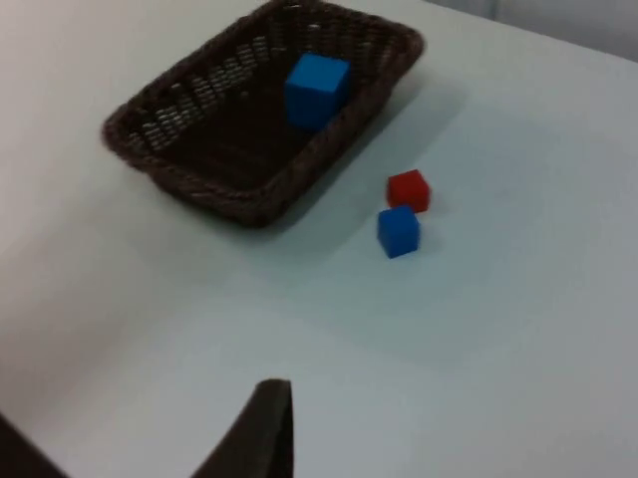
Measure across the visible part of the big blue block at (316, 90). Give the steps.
Real span ≈ 7.3 cm
Opposite edges: (308, 130), (323, 57)
Apparent span = √((323 - 308)² + (130 - 57)²) = 75 px
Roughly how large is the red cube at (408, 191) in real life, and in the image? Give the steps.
Real span ≈ 3.7 cm
Opposite edges: (387, 191), (430, 191)
Apparent span = 430 - 387 = 43 px
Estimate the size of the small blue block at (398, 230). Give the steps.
Real span ≈ 4.0 cm
Opposite edges: (391, 209), (406, 253)
Apparent span = √((406 - 391)² + (253 - 209)²) = 46 px
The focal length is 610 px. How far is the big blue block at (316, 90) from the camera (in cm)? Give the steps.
Distance = focal length × real span / apparent span = 610 × 7.3 / 75 = 59.4 cm
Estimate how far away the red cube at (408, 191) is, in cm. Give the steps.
Distance = focal length × real span / apparent span = 610 × 3.7 / 43 = 52.5 cm
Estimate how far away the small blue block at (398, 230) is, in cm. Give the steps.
Distance = focal length × real span / apparent span = 610 × 4.0 / 46 = 53.0 cm
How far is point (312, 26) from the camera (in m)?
0.683
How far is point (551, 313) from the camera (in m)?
0.468
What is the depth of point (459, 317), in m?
0.471
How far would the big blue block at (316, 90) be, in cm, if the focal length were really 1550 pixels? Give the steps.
Distance = focal length × real span / apparent span = 1550 × 7.3 / 75 = 150.9 cm
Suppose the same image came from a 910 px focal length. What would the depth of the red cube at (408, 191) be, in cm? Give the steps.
Distance = focal length × real span / apparent span = 910 × 3.7 / 43 = 78.3 cm
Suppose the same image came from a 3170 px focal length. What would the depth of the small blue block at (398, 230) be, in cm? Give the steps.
Distance = focal length × real span / apparent span = 3170 × 4.0 / 46 = 275.7 cm
